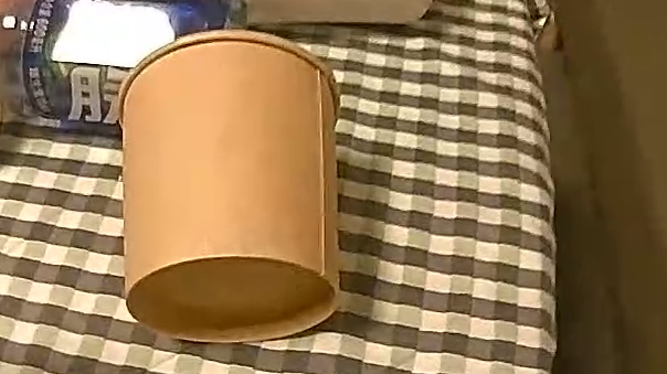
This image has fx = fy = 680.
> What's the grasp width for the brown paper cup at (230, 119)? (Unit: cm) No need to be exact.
Approx. 7 centimetres.
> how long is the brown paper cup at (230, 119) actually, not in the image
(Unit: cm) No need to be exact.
Approx. 12 centimetres.
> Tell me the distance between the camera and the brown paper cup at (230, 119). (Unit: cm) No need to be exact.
Approx. 22 centimetres.
